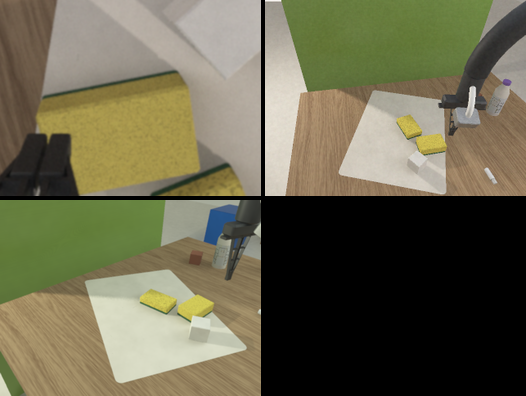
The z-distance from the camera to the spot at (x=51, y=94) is 28.0 cm.
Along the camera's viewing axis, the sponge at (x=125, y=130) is 25.8 cm out.
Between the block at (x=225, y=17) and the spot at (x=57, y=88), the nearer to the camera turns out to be the block at (x=225, y=17).
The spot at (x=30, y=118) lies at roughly 28.7 cm from the camera.
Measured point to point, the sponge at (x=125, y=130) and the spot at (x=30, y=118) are 7.2 cm apart.
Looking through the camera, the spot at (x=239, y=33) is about 23.0 cm away.
